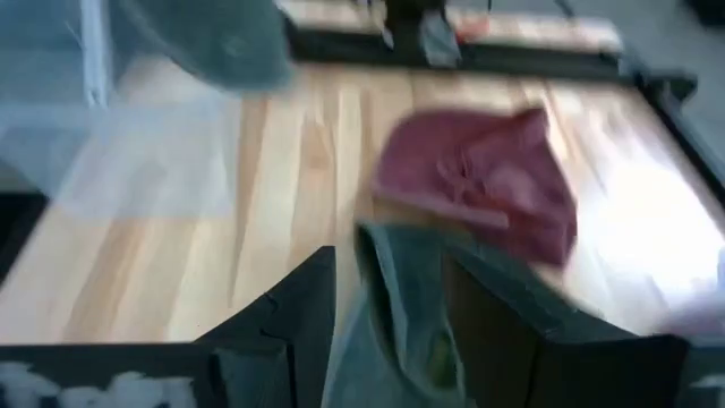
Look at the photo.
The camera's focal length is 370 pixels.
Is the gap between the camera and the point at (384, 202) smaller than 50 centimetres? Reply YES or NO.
YES
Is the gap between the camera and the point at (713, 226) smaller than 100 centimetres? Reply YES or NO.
YES
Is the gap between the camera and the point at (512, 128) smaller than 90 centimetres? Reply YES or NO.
YES
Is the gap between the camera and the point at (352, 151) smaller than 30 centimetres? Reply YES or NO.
NO
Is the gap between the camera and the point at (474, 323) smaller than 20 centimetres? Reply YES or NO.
YES
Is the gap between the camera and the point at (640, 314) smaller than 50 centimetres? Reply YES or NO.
YES
